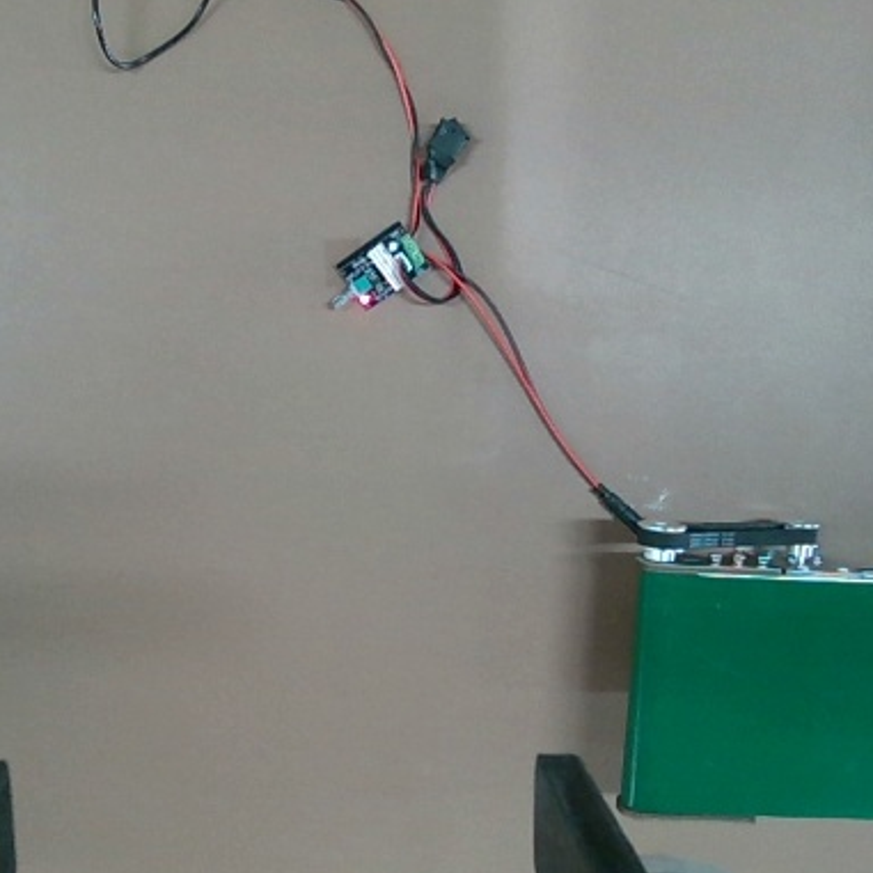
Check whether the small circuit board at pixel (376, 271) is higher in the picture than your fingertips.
Yes.
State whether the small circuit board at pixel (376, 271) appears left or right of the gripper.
My answer: right.
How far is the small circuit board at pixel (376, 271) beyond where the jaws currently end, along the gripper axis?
Around 40.8 centimetres forward.
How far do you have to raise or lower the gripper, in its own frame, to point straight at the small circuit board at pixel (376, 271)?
Target offset 13.5 centimetres up.
